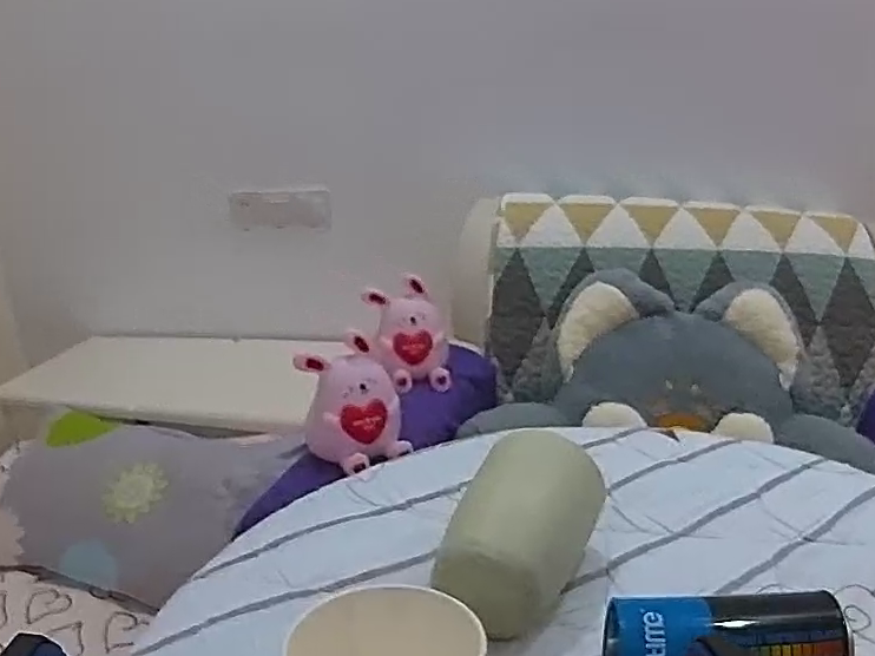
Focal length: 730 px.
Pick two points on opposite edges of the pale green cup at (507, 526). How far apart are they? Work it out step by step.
Physical size ≈ 7.4 cm
Opposite edges: (459, 501), (580, 565)
Size in the image = sqrt((580 - 459)^2 + (565 - 501)^2) = 137 px
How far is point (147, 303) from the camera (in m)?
1.732
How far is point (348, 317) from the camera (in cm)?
152.5
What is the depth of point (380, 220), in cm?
140.1
